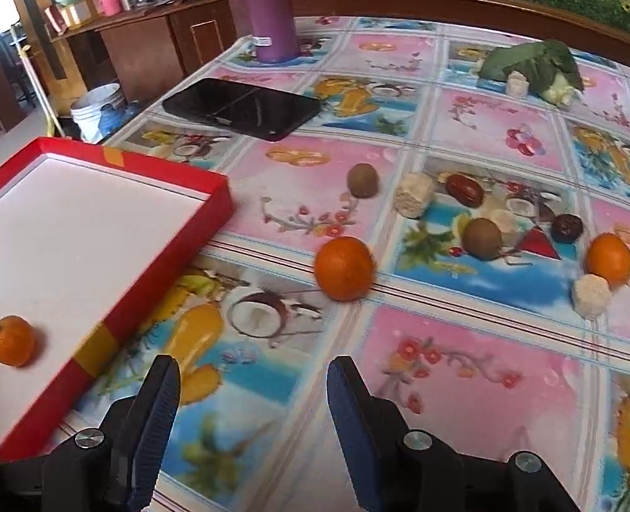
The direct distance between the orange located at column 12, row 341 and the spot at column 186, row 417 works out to 0.114 meters.
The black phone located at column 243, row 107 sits 0.364 meters from the camera.
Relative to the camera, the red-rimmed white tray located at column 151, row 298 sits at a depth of 0.210 meters.
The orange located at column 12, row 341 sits 0.169 meters from the camera.
